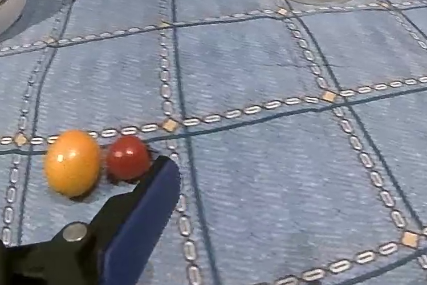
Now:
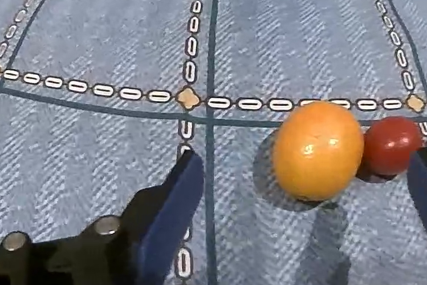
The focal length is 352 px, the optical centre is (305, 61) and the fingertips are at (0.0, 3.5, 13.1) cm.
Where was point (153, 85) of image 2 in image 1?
[3, 134]
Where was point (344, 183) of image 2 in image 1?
[88, 185]
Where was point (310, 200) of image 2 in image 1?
[67, 196]
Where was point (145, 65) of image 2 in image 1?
[0, 122]
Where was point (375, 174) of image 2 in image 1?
[121, 180]
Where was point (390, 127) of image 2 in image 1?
[121, 144]
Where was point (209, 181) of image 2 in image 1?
[23, 189]
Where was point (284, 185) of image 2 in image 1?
[51, 186]
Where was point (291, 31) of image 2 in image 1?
[85, 85]
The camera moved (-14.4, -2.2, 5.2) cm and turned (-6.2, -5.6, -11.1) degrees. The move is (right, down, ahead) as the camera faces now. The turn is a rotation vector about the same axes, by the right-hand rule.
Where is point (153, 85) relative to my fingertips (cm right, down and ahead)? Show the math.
Same point in image 1: (3, 134)
Lens distortion: too large to triangulate
Depth by eye ≈ 17.1 cm
Right of the camera ≈ -8.0 cm
Down from the camera ≈ 1.3 cm
Offset = (right, down, depth) − fingertips = (-8.0, 1.3, 17.1) − (0.0, 3.5, 13.1) = (-8.0, -2.2, 4.0) cm
Between the fingers? no
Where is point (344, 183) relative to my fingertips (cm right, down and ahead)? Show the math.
Same point in image 1: (88, 185)
Lens distortion: too large to triangulate
Depth by eye ≈ 13.8 cm
Right of the camera ≈ 1.6 cm
Down from the camera ≈ 5.0 cm
Offset = (right, down, depth) − fingertips = (1.6, 5.0, 13.8) − (0.0, 3.5, 13.1) = (1.6, 1.5, 0.7) cm
Between the fingers? maybe
